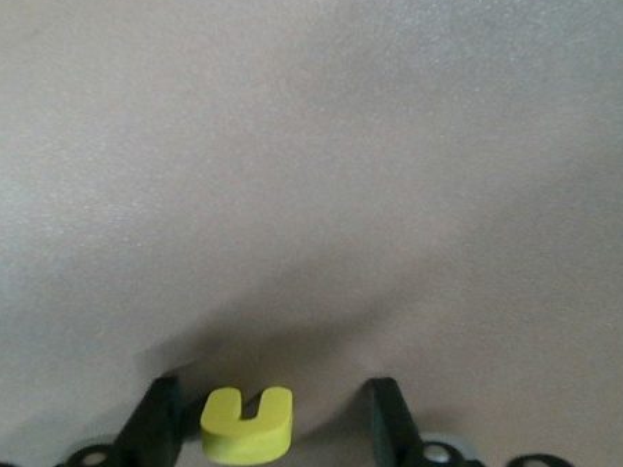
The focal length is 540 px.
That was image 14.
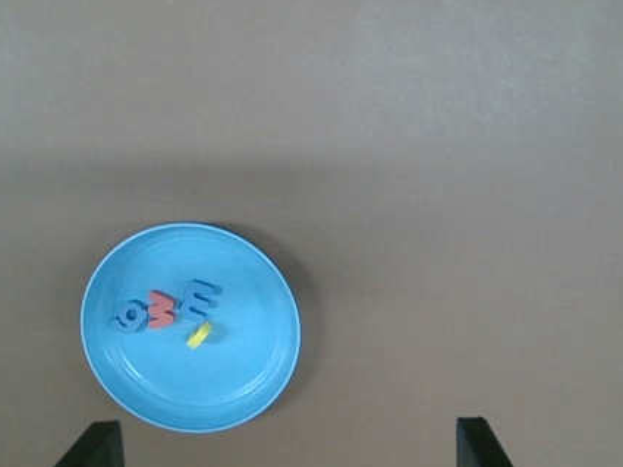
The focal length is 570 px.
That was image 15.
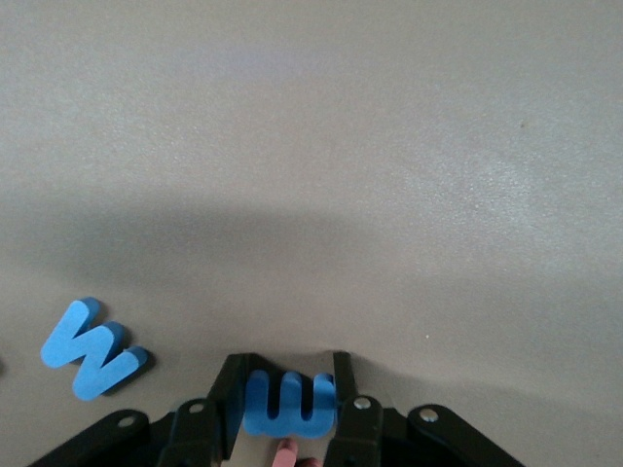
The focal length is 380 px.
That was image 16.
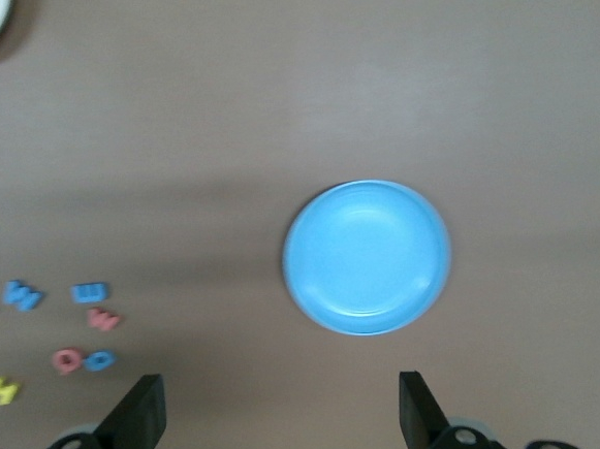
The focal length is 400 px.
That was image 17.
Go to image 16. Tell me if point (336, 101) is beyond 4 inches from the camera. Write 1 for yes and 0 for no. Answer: 1
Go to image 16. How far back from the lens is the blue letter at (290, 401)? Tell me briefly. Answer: Roughly 6 inches.
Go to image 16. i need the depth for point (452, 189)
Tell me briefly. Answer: It's about 6 inches away.
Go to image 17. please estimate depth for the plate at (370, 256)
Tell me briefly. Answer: It's roughly 20 inches from the lens.
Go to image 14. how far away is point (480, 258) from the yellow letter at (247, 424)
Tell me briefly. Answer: Best guess: 3 inches.
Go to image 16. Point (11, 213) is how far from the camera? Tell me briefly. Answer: Somewhere near 6 inches.
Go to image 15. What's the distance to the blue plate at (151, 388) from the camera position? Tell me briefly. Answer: 21 inches.
